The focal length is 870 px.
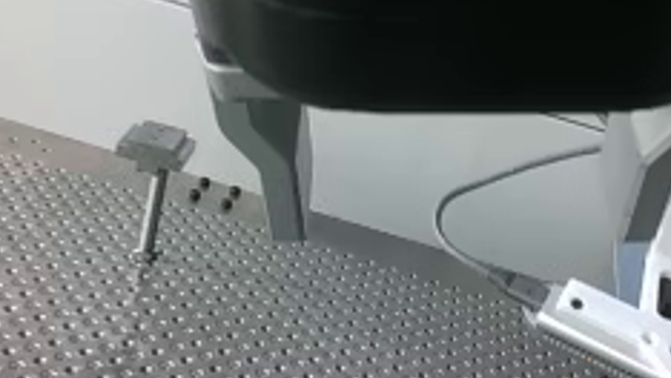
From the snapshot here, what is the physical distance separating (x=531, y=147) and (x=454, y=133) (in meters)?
0.12

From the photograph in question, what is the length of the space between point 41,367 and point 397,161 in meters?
0.81

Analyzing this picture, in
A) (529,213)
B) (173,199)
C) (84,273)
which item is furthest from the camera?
(529,213)

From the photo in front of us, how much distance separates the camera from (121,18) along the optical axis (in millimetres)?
1264

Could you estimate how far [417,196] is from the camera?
131.9cm

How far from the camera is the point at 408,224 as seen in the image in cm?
134.2

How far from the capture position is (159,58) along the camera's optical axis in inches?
50.38

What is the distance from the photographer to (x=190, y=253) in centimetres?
70.9

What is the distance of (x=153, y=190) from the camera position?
0.66 meters

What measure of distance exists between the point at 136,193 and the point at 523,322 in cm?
35.5

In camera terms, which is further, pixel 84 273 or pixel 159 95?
pixel 159 95

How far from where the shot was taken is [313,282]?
0.72m

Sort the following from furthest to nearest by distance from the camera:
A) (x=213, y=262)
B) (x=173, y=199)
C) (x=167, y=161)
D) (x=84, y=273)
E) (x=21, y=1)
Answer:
(x=21, y=1), (x=173, y=199), (x=213, y=262), (x=84, y=273), (x=167, y=161)

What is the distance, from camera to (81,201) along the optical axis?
2.427ft

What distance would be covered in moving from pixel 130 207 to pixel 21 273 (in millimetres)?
135

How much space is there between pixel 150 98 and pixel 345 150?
29.7 cm

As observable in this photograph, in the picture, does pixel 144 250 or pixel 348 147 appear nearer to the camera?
pixel 144 250

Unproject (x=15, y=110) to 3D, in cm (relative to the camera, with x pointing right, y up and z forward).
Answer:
(-48.3, 12.0, 136.2)

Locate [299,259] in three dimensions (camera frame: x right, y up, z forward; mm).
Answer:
(-30, -60, 744)

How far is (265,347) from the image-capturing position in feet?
2.04

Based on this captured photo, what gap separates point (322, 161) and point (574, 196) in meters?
0.40

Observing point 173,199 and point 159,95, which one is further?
point 159,95

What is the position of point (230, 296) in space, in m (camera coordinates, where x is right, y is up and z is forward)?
(-0.079, -0.082, 0.670)
